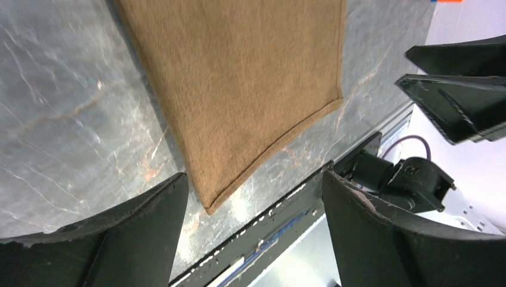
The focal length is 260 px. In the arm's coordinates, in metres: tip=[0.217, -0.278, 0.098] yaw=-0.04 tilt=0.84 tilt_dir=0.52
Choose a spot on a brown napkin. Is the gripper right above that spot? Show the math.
Brown napkin: at (239, 56)
Where the gripper would land: (178, 130)
Offset right in the image ≈ 0.065 m
Offset up in the image ≈ 0.051 m
Image right, in the arm's axes = (cos(yaw), sin(yaw)) = (cos(-0.04), sin(-0.04)) = (0.999, -0.040)
Image up, in the arm's axes = (-sin(yaw), cos(yaw)) = (0.040, 0.999)
Move = offset right × image right + offset up × image up = 0.065 × (0.999, -0.040) + 0.051 × (0.040, 0.999) = (0.067, 0.048) m
Target = tip + move = (0.217, -0.278) + (0.067, 0.048) = (0.284, -0.230) m
Length of the move = √(0.067² + 0.048²) = 0.082 m
Lined up (within 0.02 m)? 0.082 ≥ 0.02, so no
